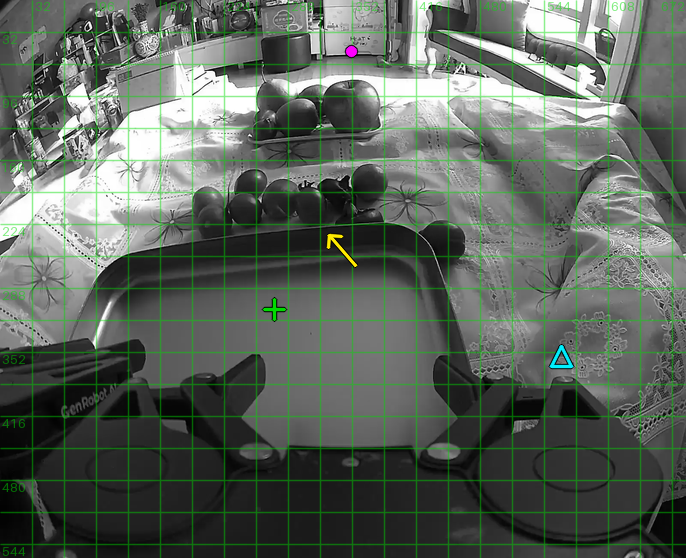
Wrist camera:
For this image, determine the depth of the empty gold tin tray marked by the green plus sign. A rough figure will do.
10 inches.
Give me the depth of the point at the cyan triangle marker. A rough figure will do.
6 inches.
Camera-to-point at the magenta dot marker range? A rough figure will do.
89 inches.
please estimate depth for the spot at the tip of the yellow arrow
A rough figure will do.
10 inches.
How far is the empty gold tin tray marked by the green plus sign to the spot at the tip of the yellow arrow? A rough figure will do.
3 inches.
